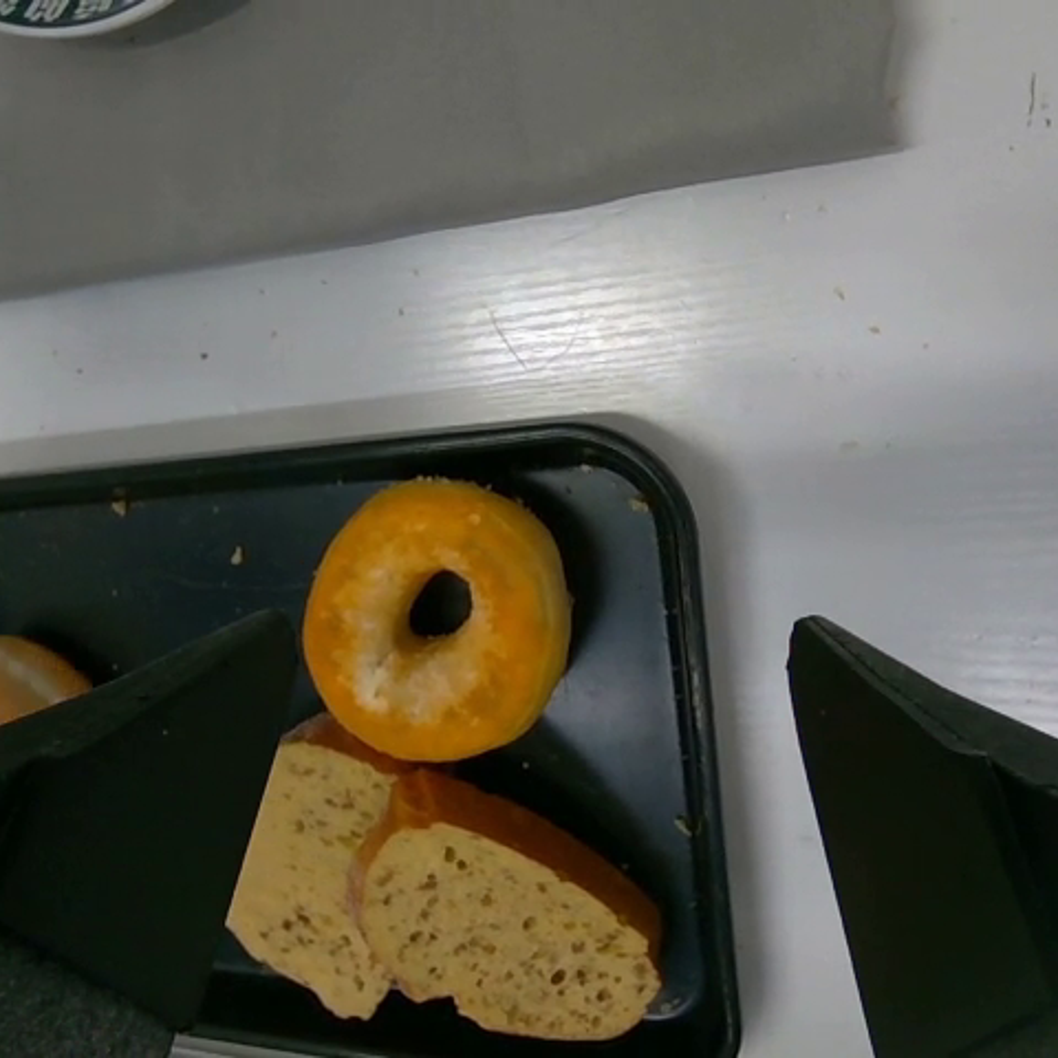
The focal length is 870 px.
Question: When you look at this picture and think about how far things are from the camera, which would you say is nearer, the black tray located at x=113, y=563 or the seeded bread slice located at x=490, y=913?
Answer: The seeded bread slice, I think.

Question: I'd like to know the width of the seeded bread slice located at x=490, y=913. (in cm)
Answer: Around 7.1 cm across.

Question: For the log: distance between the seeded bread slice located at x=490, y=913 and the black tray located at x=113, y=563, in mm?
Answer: My estimate is 200 mm.

